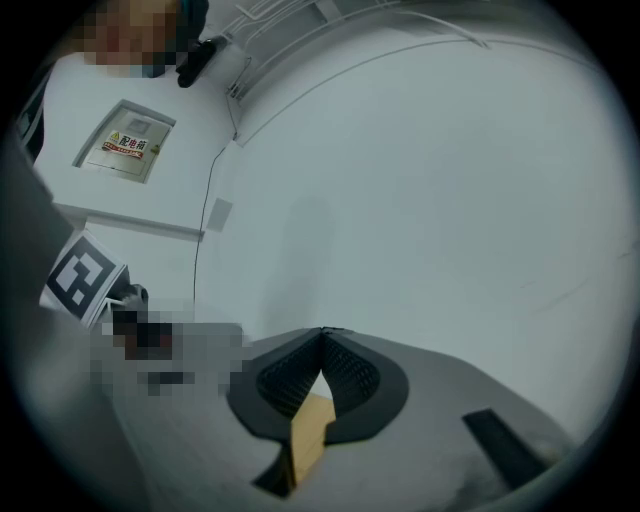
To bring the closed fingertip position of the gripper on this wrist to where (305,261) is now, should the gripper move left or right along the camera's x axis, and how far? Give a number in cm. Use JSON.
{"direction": "left", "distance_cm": 4.1}

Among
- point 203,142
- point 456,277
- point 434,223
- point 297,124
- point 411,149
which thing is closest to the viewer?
point 456,277

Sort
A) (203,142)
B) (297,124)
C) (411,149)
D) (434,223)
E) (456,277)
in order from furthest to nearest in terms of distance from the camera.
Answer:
1. (203,142)
2. (297,124)
3. (411,149)
4. (434,223)
5. (456,277)

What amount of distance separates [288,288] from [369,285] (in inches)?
10.61

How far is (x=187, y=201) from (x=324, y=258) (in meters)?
0.832

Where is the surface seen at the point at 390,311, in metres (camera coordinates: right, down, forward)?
(0.163, 0.136, 0.323)

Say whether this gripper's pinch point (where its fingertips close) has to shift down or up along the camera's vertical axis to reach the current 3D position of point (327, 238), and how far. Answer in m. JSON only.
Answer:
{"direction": "up", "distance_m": 0.097}

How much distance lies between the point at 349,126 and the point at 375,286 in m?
0.529

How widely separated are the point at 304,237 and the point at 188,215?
0.704 metres

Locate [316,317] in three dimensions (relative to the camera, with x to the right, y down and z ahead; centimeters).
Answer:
(-1.3, 18.9, 42.6)

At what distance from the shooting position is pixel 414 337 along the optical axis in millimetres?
284

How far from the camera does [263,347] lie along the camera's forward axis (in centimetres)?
6.6

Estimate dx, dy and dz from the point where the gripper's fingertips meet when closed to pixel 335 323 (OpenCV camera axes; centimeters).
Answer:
(4.7, 13.9, 28.4)

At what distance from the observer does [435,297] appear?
0.899ft

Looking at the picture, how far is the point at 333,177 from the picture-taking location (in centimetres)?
44.3

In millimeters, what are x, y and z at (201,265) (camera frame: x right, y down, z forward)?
(-682, 68, 728)

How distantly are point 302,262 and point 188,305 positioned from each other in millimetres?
710

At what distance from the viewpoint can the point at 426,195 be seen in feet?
0.992

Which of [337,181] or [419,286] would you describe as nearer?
[419,286]

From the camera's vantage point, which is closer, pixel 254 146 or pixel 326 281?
pixel 326 281

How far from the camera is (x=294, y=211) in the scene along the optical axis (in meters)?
0.512

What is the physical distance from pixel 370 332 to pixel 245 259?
0.578m

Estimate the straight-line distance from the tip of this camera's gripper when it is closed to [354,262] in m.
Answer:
0.296

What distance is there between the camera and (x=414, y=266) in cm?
30.7

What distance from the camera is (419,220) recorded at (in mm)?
309

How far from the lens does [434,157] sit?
0.954ft
